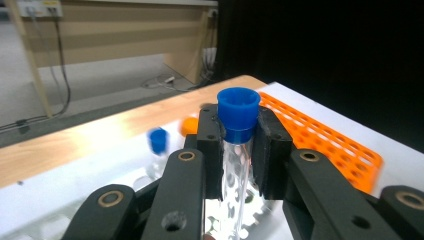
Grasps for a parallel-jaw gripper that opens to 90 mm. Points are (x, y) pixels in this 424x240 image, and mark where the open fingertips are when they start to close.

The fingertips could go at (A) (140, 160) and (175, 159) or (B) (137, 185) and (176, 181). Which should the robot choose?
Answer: A

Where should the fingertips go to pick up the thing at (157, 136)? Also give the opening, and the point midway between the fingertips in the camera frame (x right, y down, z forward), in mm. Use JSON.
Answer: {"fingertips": [[137, 176], [178, 145]], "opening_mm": 51, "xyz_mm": [-46, 36, 196]}

